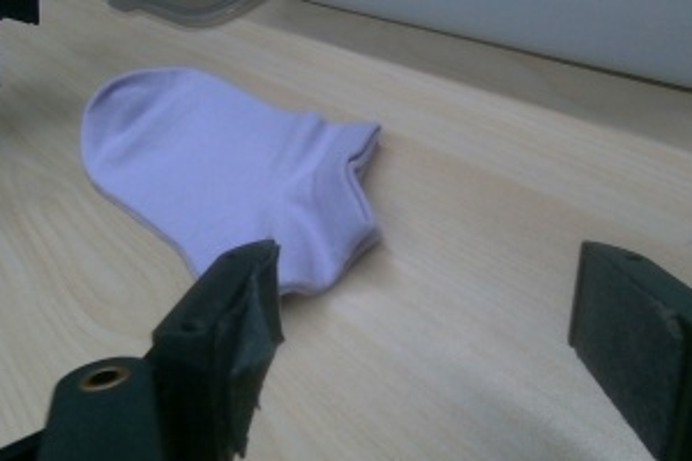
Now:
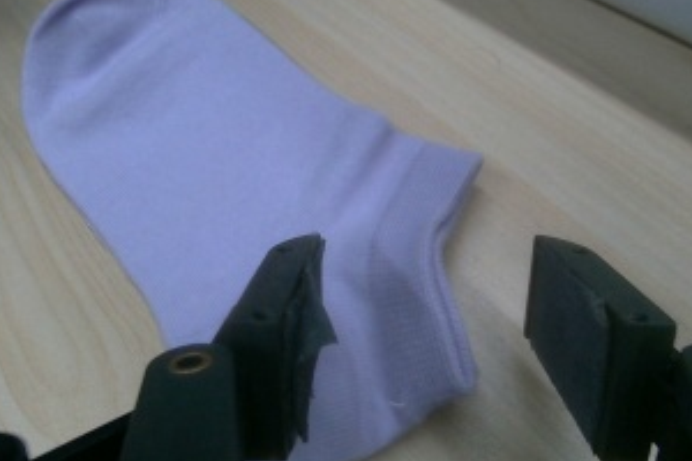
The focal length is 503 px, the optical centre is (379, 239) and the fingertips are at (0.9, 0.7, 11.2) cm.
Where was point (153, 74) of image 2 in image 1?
[168, 121]
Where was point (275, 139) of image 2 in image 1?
[251, 142]
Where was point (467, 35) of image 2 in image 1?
[374, 68]
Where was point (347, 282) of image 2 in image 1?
[300, 204]
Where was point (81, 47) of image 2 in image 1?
[119, 114]
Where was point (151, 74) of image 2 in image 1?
[166, 121]
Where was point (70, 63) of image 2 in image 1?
[112, 125]
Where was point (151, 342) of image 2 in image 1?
[179, 270]
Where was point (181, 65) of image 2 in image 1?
[186, 115]
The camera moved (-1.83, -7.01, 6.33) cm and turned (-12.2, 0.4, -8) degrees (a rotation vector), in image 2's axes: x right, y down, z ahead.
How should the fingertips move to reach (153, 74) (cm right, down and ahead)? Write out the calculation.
In image 1: (168, 121)
Lens distortion: small
Without the rotation = (168, 121) rotated by (12.2, -0.4, 8) degrees = (174, -32)
Parallax in y = -32 − 74 = -106 px
Pixels from centre = -32 − 239 = -271 px
Depth = (focal length × move down − pixels from centre × move ahead) ÷ parallax = (503 × (-7.01) − (-271) × 6.33) ÷ (-106) = (-3526.03 − (-1715.43)) ÷ (-106) = -1810.6 ÷ (-106) = 17.1 cm
Right of the camera = (x − centre x) × depth ÷ focal length = (153 − 379) × 17.1 ÷ 503 = -7.7 cm
Down from the camera = (y − centre y) × depth ÷ focal length = (74 − 239) × 17.1 ÷ 503 = -5.6 cm
From the fingertips = (right, down, depth) − fingertips = (-7.7, -5.6, 17.1) − (0.9, 0.7, 11.2) = (-8.6, -6.3, 5.9) cm
Between the fingers? no
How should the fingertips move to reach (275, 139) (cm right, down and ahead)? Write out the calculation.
In image 1: (251, 142)
Lens distortion: small
Without the rotation = (251, 142) rotated by (12.2, -0.4, 8) degrees = (262, 5)
Parallax in y = 5 − 139 = -134 px
Pixels from centre = 5 − 239 = -234 px
Depth = (focal length × move down − pixels from centre × move ahead) ÷ parallax = (503 × (-7.01) − (-234) × 6.33) ÷ (-134) = (-3526.03 − (-1481.22)) ÷ (-134) = -2044.81 ÷ (-134) = 15.3 cm
Right of the camera = (x − centre x) × depth ÷ focal length = (275 − 379) × 15.3 ÷ 503 = -3.2 cm
Down from the camera = (y − centre y) × depth ÷ focal length = (139 − 239) × 15.3 ÷ 503 = -3.0 cm
From the fingertips = (right, down, depth) − fingertips = (-3.2, -3.0, 15.3) − (0.9, 0.7, 11.2) = (-4.1, -3.7, 4.1) cm
Between the fingers? no
